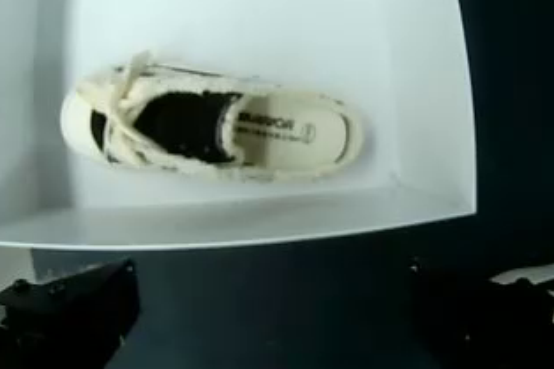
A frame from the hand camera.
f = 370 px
Is the shoe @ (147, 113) more than 4 cm in width? Yes or no?
Answer: Yes
which way must the shoe travel sideways to end up centred in the photo?
Answer: Right
